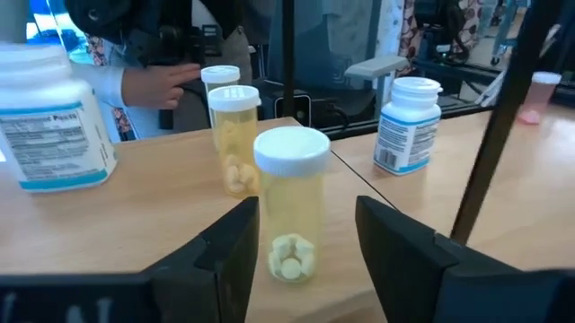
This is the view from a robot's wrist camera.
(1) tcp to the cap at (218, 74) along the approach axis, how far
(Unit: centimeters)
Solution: 10.7 centimeters ahead.
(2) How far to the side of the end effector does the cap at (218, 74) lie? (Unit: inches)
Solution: Just about 2.2 inches left.
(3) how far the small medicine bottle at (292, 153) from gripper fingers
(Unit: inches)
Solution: About 1.1 inches straight-line.
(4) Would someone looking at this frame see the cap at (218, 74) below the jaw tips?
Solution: No.
